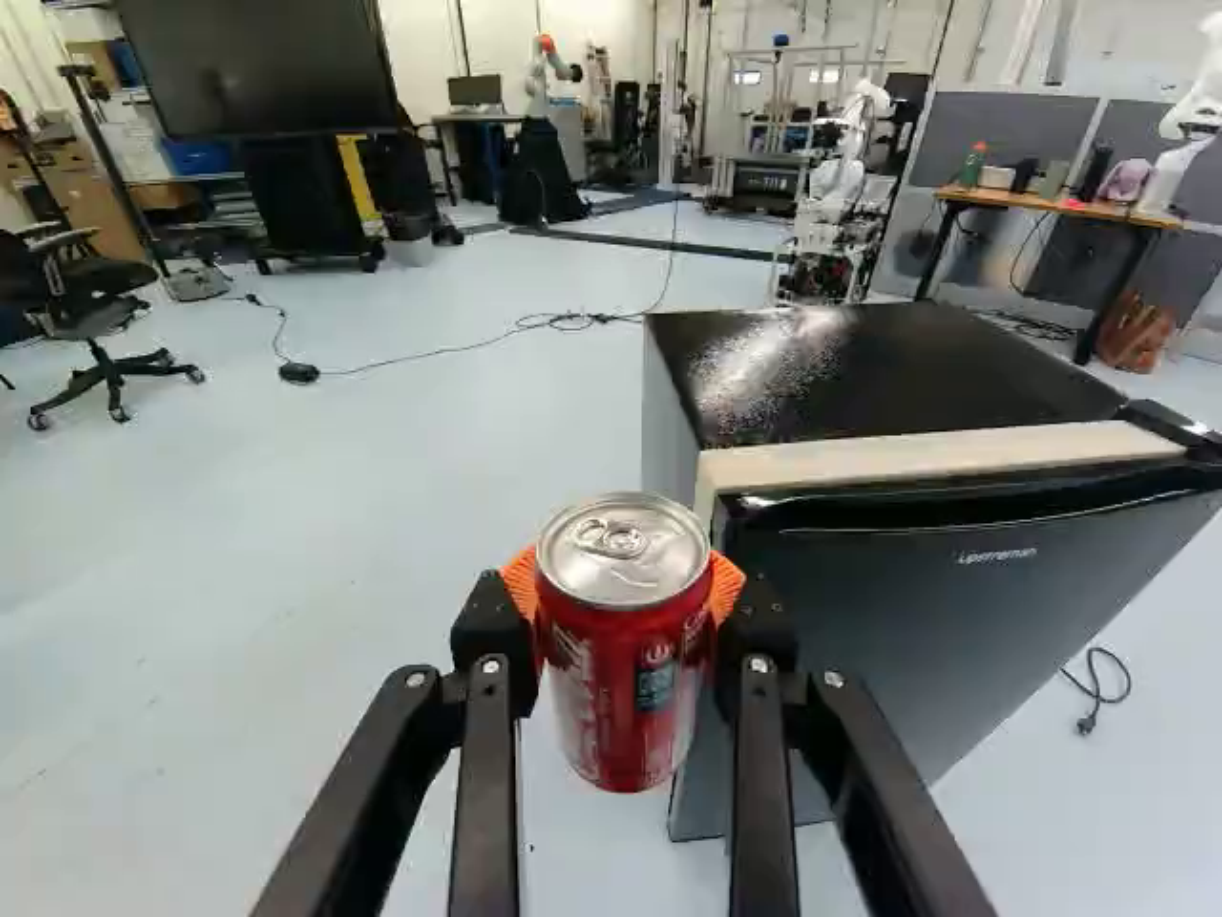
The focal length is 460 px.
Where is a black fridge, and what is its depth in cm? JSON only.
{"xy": [951, 505], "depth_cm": 36.0}
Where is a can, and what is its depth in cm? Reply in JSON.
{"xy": [621, 558], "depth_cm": 14.0}
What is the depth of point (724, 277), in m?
3.61
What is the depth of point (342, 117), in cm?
293.9
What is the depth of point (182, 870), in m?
0.72
